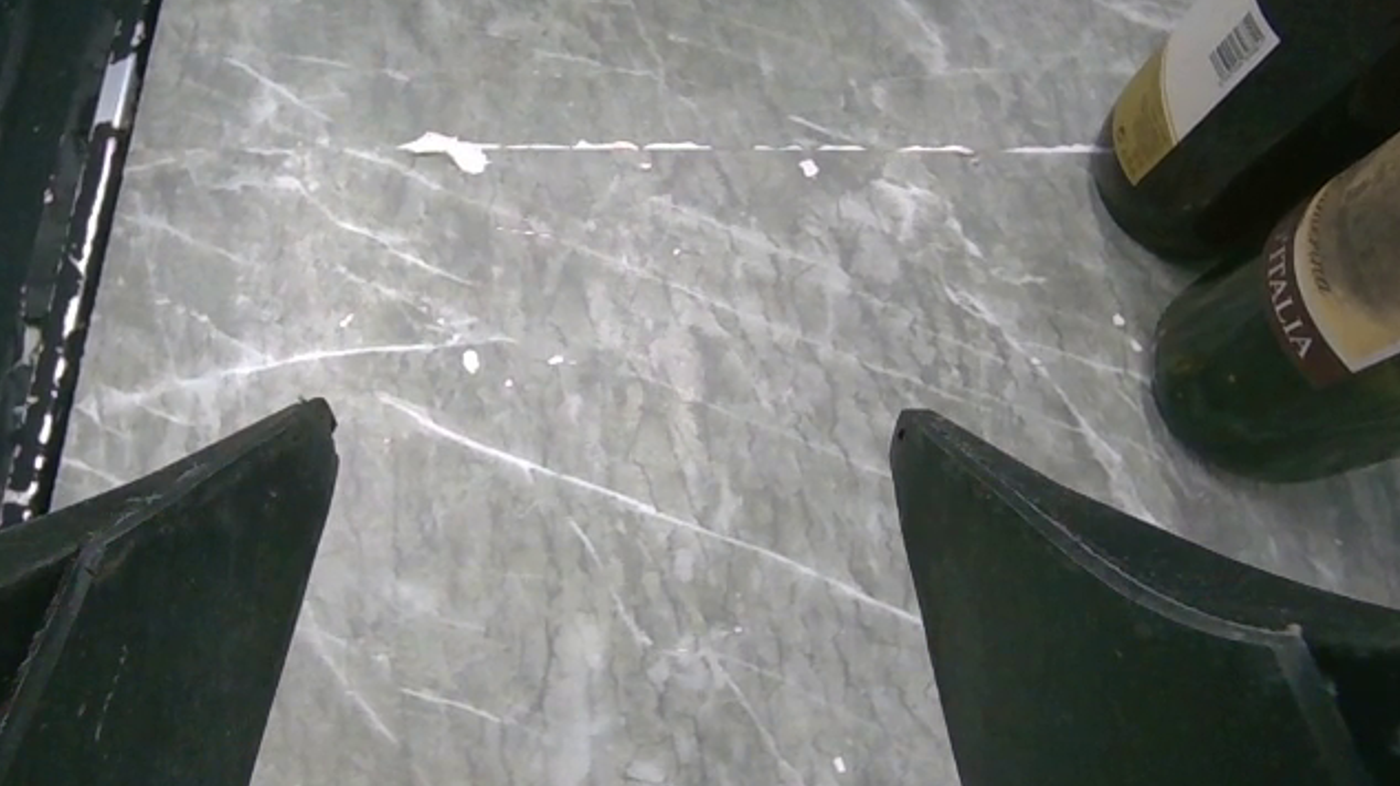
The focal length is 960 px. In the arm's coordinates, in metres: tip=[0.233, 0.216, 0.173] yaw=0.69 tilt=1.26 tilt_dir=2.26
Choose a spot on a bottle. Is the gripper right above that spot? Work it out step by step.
Bottle: pixel (1365, 345)
Spot straight below the gripper: (616, 570)
Offset right in the image ≈ 0.184 m
Offset up in the image ≈ 0.042 m
Image right, in the arm's axes = (cos(yaw), sin(yaw)) = (cos(0.69), sin(0.69)) = (0.771, 0.637)
Image up, in the arm's axes = (-sin(yaw), cos(yaw)) = (-0.637, 0.771)
Move = offset right × image right + offset up × image up = 0.184 × (0.771, 0.637) + 0.042 × (-0.637, 0.771) = (0.115, 0.150) m
New position = tip + move = (0.233, 0.216) + (0.115, 0.150) = (0.348, 0.366) m
Distance to move = √(0.115² + 0.150²) = 0.189 m
Lined up (within 0.02 m)? 0.189 ≥ 0.02, so no
